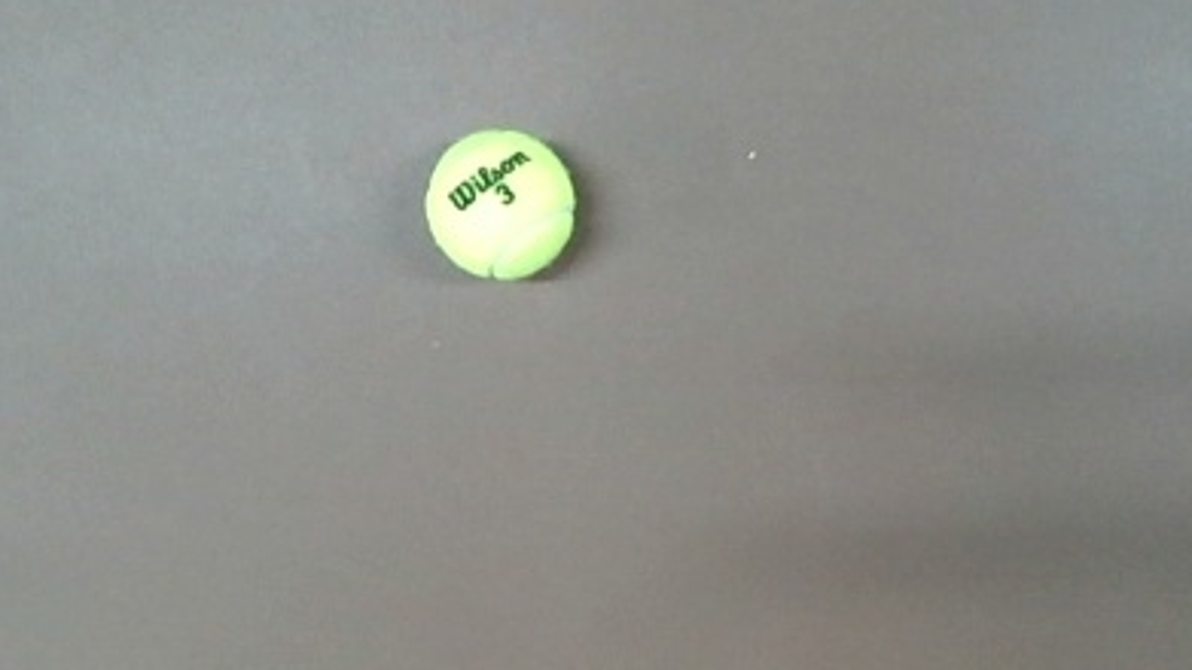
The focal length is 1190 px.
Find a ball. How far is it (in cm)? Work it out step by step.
Position in the image: (498, 187)
Endpoints: (501, 129), (501, 278)
Size in the image = 278 − 129 = 149 px
Physical size ≈ 6.7 cm
Depth = focal length × physical size / size in the image = 1190 × 6.7 / 149 = 53.5 cm
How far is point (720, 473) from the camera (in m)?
0.612
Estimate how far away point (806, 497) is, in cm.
61.4
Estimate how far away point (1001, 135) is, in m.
0.575
